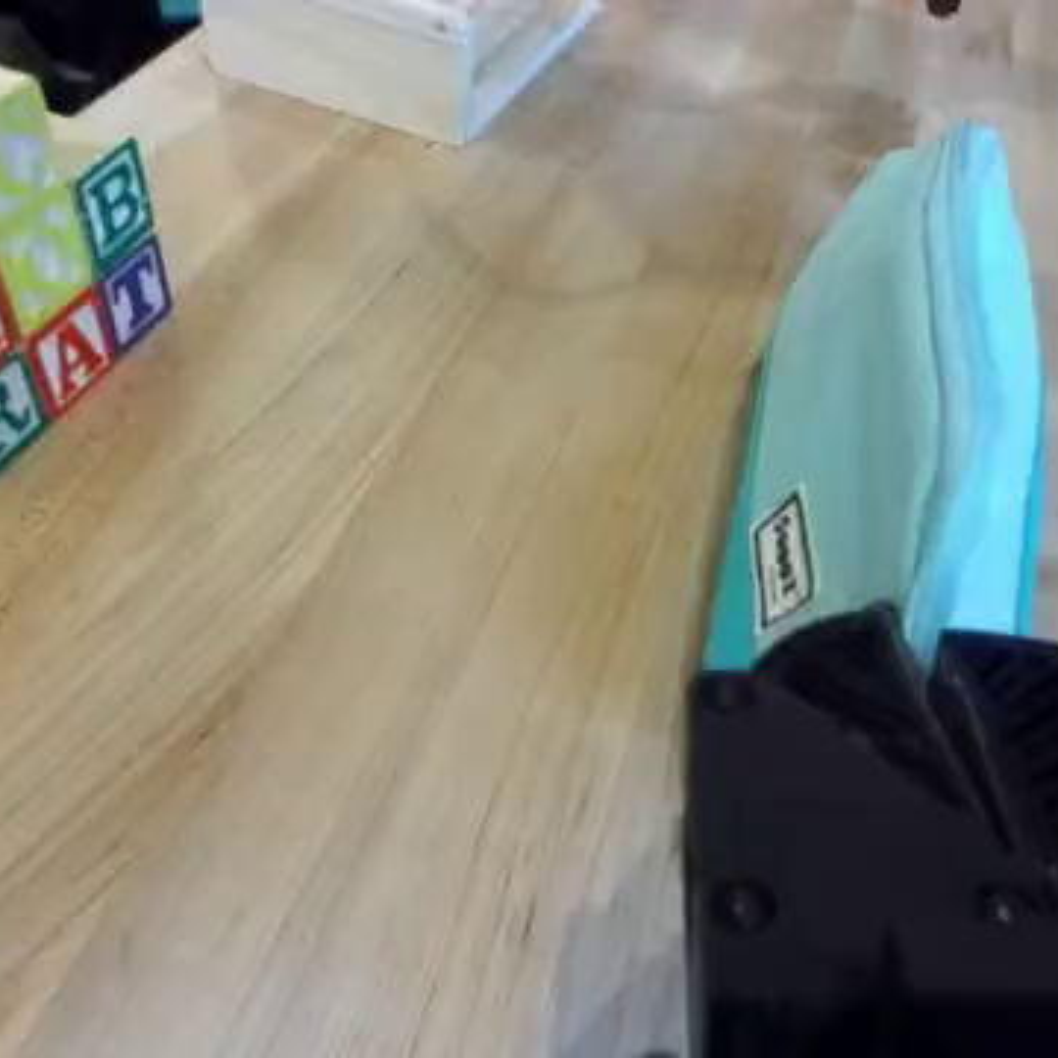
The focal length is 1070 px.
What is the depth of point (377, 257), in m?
0.376
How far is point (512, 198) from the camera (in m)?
0.413
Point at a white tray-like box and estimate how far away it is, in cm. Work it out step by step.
Position in the image: (415, 63)
Opposite edges: (221, 72), (539, 72)
Apparent size = 539 - 221 = 318 px
Physical size ≈ 13.1 cm
Depth = focal length * physical size / apparent size = 1070 * 13.1 / 318 = 44.1 cm
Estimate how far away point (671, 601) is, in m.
0.294
